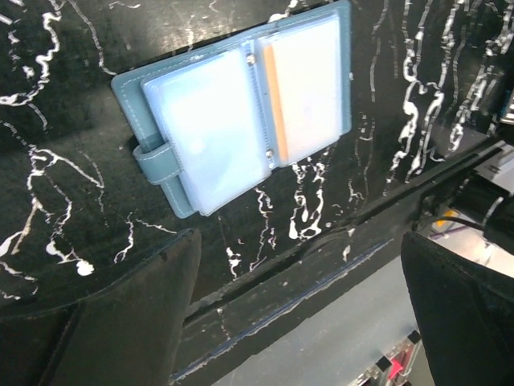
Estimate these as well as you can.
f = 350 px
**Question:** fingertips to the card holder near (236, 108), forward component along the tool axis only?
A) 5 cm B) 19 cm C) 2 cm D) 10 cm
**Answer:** D)

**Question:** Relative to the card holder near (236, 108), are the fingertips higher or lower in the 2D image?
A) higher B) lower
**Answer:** B)

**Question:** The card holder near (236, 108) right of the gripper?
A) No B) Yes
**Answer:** A)

